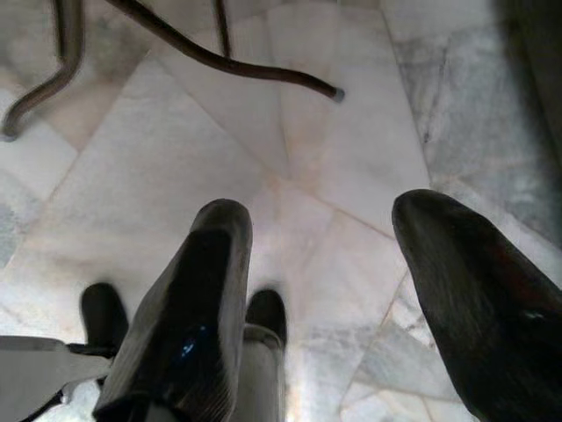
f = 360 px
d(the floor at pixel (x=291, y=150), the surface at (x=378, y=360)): 41 cm
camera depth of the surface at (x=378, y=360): 62 cm
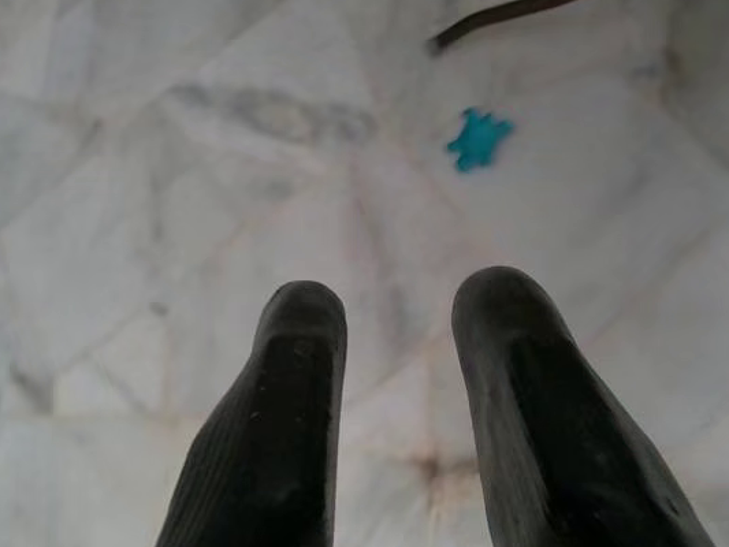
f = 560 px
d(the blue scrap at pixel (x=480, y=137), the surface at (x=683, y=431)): 45 cm
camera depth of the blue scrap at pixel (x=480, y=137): 78 cm
